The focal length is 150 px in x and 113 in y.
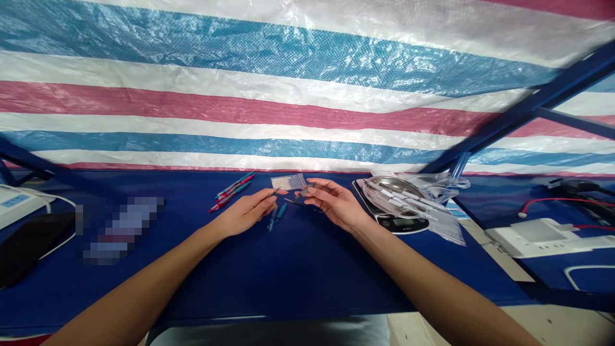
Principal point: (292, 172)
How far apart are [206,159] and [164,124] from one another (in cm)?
14.7

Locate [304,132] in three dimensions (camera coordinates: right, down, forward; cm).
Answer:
(3.1, -14.1, 40.0)

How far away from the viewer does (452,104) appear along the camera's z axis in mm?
318

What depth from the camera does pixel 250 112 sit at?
33.3 centimetres

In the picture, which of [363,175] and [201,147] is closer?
[201,147]

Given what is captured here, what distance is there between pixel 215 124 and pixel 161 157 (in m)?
0.238

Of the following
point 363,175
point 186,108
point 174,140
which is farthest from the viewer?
point 363,175

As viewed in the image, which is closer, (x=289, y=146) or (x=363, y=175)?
(x=289, y=146)

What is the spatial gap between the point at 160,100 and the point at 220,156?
0.208 m

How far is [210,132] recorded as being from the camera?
0.388 metres

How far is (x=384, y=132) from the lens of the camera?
15.46 inches

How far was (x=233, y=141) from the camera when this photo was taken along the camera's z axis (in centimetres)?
41.9

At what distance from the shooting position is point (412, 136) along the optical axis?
1.273ft

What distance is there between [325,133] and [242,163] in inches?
11.00

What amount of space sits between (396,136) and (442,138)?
0.352ft

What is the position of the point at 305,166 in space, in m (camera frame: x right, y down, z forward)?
(0.043, -0.026, 0.497)

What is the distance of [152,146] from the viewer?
1.390 ft

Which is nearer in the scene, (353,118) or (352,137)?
(353,118)

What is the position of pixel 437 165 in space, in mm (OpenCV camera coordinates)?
(447, -28, 465)

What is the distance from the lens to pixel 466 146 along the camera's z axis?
39.3 centimetres

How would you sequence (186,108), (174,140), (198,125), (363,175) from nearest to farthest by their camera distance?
(186,108)
(198,125)
(174,140)
(363,175)

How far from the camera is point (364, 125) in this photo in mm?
370

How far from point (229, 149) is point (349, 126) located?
34.0cm
